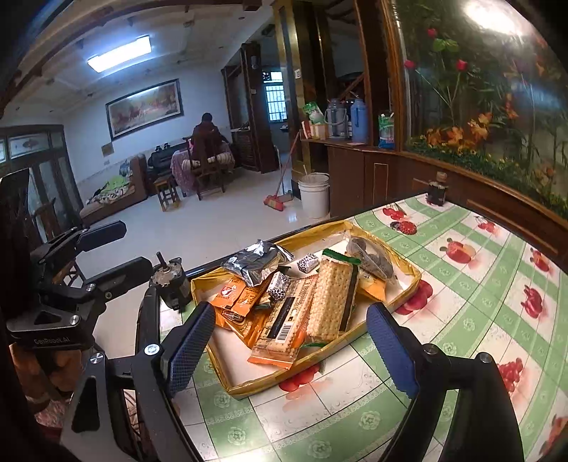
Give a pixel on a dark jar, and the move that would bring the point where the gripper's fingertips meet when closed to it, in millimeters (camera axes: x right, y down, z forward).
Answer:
(437, 191), offset (419, -188, 379)

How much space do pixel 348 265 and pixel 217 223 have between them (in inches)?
88.39

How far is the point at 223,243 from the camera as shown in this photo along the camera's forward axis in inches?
75.78

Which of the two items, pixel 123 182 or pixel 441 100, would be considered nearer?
pixel 441 100

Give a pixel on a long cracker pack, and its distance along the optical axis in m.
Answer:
[331, 302], 0.219 m

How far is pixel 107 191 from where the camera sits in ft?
10.86

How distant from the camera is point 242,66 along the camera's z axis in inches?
108.47

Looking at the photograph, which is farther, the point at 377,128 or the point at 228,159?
the point at 228,159

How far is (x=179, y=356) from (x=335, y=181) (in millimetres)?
1832

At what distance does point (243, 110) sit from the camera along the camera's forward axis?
3972mm

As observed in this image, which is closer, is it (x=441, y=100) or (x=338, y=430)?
(x=338, y=430)

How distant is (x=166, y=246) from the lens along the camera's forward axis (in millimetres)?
2016

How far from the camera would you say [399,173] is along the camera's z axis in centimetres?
131.8

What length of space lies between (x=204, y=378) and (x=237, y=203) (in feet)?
8.57

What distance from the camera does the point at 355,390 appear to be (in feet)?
0.62

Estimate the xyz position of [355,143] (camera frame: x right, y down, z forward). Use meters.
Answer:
(0.497, -0.761, 1.471)

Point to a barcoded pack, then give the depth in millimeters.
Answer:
(284, 327), 226 millimeters

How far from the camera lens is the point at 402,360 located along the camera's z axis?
6.8 centimetres

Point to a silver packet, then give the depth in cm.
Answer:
(254, 261), 28.2 cm

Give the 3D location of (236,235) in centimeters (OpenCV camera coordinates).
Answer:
(-50.4, -8.9, 202.0)

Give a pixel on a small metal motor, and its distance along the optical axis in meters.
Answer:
[170, 284], 0.288 meters

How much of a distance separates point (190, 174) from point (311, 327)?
321.6cm
